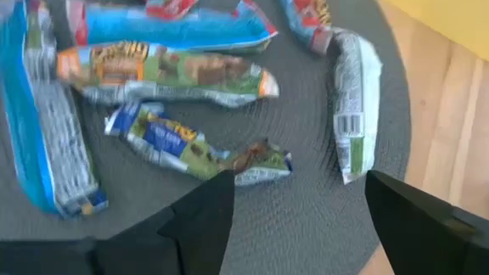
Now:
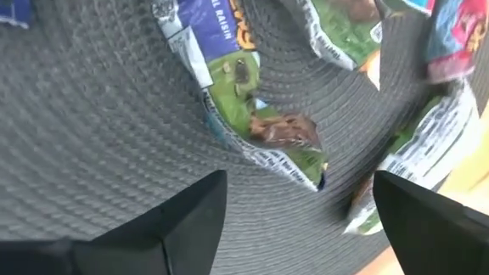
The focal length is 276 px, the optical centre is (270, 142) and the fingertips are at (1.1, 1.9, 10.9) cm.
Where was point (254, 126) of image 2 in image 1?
[225, 169]
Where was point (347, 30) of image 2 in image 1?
[238, 82]
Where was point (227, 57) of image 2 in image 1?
[185, 149]
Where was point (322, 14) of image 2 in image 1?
[219, 88]
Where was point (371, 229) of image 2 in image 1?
[359, 167]
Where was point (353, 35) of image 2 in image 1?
[244, 81]
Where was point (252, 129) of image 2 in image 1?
[226, 170]
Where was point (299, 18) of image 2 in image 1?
[211, 99]
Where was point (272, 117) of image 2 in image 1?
[232, 157]
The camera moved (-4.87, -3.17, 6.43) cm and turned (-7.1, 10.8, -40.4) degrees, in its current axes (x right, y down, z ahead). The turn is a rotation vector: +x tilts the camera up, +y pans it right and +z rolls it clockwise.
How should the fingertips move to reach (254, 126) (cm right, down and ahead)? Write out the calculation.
In image 1: (225, 169)
Lens distortion: small
With the camera's turn undone = (225, 169) rotated by (7.1, -10.8, 40.4) degrees = (178, 82)
Shift in x = 178 − 254 = -76 px
Pixels from centre = 178 − 270 = -92 px
Depth = (focal length × move right − pixels from centre × move ahead) / shift = (276 × (-4.87) − (-92) × 6.43) / (-76) = (-1344.12 − (-591.56)) / (-76) = -752.56 / (-76) = 9.9 cm
Right of the camera = (x − centre x) × depth / focal length = (254 − 270) × 9.9 / 276 = -0.6 cm
Down from the camera = (y − centre y) × depth / focal length = (126 − 142) × 9.9 / 276 = -0.6 cm
From the fingertips = (right, down, depth) − fingertips = (-0.6, -0.6, 9.9) − (1.1, 1.9, 10.9) = (-1.7, -2.5, -1.0) cm
Between the fingers? no
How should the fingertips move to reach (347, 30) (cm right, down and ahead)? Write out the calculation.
In image 1: (238, 82)
Lens distortion: small
With the camera's turn undone = (238, 82) rotated by (7.1, -10.8, 40.4) degrees = (248, 21)
Shift in x = 248 − 347 = -99 px
Pixels from centre = 248 − 270 = -22 px
Depth = (focal length × move right − pixels from centre × move ahead) / shift = (276 × (-4.87) − (-22) × 6.43) / (-99) = (-1344.12 − (-141.46)) / (-99) = -1202.66 / (-99) = 12.1 cm
Right of the camera = (x − centre x) × depth / focal length = (347 − 270) × 12.1 / 276 = 3.4 cm
Down from the camera = (y − centre y) × depth / focal length = (30 − 142) × 12.1 / 276 = -4.9 cm
From the fingertips = (right, down, depth) − fingertips = (3.4, -4.9, 12.1) − (1.1, 1.9, 10.9) = (2.3, -6.8, 1.2) cm
Between the fingers? no
